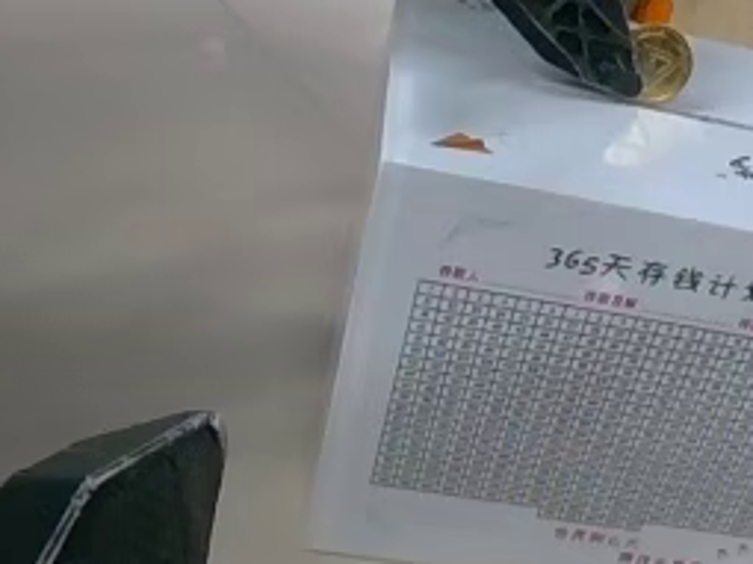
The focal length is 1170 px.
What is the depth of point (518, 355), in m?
0.33
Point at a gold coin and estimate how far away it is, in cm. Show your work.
Location: (662, 48)
Endpoints: (660, 25), (670, 99)
Apparent span = sqrt((670 - 660)**2 + (99 - 25)**2) = 75 px
Real span ~ 2.4 cm
Depth = focal length * real span / apparent span = 1170 * 2.4 / 75 = 37.4 cm
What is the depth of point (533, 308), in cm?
31.6
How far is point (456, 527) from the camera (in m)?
0.36
